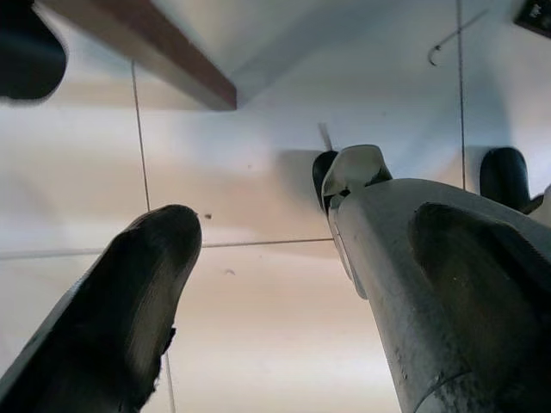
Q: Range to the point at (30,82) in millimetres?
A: Looks like 185mm.
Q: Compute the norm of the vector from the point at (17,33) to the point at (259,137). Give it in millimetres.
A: Straight line: 451mm.
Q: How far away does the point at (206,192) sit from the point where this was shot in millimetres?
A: 625mm or so.
